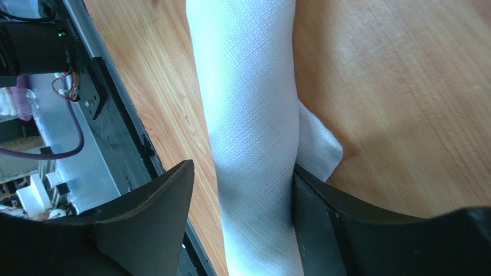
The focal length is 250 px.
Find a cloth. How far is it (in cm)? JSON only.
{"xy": [266, 133], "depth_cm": 11.8}
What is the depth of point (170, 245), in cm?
10.4
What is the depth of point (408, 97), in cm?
10.2
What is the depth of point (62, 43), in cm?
31.4
